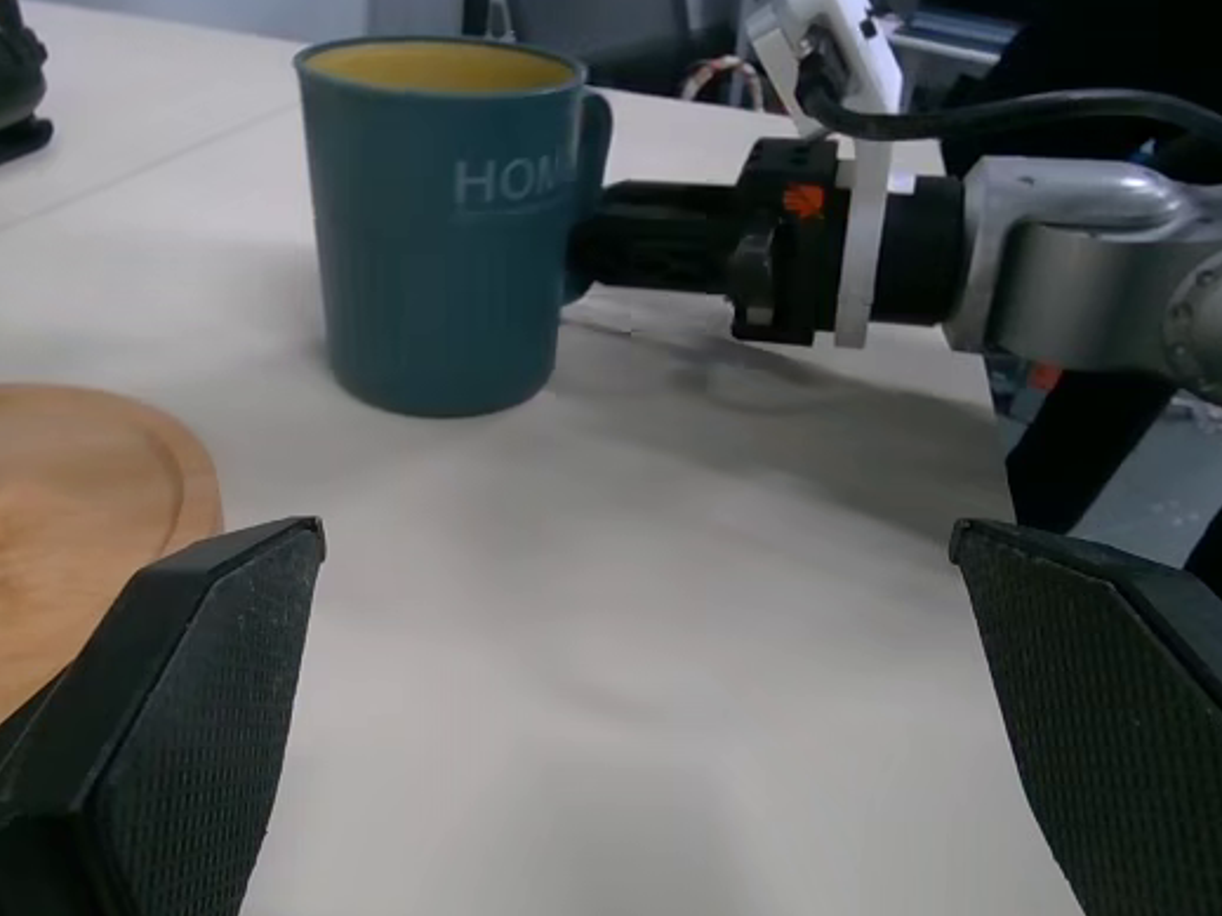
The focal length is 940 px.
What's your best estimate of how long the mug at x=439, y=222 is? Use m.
Approx. 0.117 m
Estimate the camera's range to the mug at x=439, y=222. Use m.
Approx. 0.243 m
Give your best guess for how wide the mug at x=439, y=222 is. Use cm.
Approx. 7.3 cm
